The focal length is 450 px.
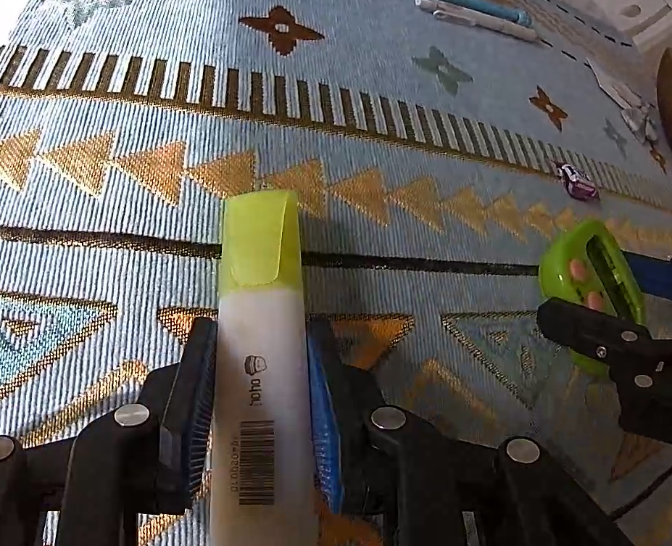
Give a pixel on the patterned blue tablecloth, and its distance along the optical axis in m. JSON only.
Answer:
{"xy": [233, 63], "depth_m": 0.176}

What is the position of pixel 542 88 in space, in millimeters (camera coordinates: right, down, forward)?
(162, -131, 291)

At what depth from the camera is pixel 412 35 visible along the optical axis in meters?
0.244

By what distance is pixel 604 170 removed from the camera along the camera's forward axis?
0.920ft

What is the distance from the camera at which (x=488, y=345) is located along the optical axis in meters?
0.171

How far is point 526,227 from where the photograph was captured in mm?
210

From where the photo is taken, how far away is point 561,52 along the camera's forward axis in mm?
352

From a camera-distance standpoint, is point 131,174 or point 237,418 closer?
point 237,418

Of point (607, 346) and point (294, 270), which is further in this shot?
point (607, 346)

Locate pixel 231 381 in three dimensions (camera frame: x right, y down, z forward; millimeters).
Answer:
(-25, 27, 105)

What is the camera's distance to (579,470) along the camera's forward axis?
0.167 m

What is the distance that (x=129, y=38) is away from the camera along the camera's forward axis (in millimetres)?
160

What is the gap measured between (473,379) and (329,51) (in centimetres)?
16.6

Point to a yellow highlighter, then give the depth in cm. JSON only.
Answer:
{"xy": [260, 375], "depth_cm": 10.6}

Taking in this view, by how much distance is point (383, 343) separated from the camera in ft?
0.498

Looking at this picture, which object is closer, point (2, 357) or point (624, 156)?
point (2, 357)

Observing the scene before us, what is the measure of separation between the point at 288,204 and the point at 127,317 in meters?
0.059

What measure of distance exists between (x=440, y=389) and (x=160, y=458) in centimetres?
11.1

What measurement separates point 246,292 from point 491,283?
112 millimetres
